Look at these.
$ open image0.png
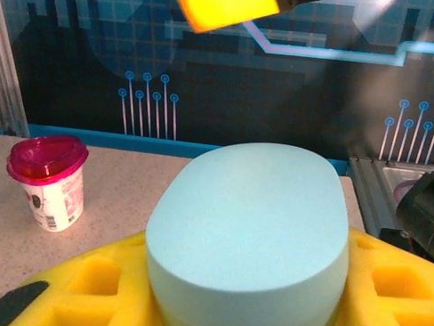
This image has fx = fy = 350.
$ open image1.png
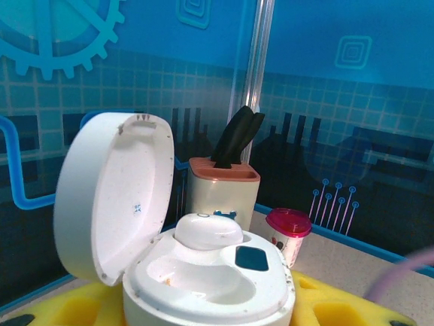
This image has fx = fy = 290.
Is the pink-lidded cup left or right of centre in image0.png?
Left.

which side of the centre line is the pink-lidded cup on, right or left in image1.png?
Right.

